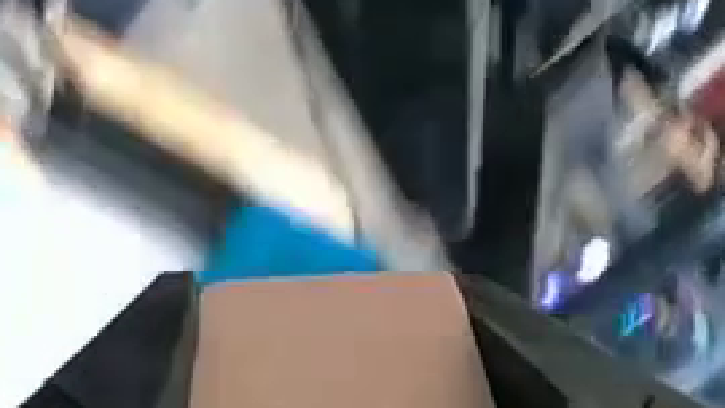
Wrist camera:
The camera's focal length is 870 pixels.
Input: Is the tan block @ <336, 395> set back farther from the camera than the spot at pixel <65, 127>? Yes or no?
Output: No
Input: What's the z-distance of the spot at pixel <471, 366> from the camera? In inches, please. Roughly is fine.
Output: About 4 in
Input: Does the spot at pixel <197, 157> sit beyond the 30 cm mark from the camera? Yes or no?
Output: Yes
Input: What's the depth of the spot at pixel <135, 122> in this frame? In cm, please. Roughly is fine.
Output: About 61 cm
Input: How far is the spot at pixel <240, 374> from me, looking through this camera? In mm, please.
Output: About 86 mm
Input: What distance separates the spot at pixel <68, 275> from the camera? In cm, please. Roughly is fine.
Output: About 47 cm
